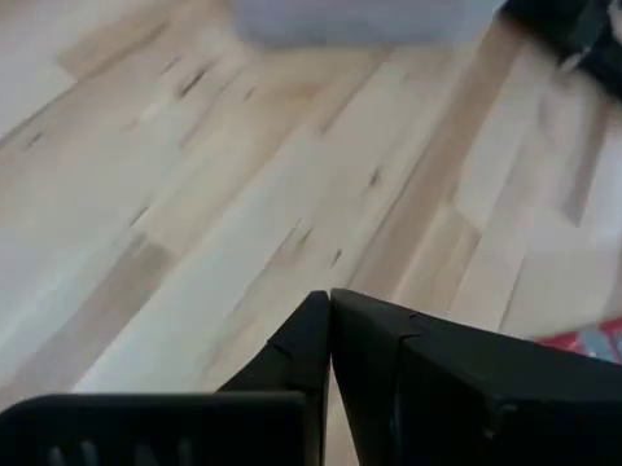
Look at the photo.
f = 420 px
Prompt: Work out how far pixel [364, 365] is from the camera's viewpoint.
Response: 6.7 cm.

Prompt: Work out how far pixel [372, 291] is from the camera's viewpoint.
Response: 31.0 cm.

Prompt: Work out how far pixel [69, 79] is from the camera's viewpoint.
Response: 28.7 cm.

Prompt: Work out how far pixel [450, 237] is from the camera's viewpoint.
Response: 36.0 cm.

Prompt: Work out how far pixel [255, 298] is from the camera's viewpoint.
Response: 27.6 cm.

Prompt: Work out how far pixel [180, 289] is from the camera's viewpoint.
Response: 25.3 cm.

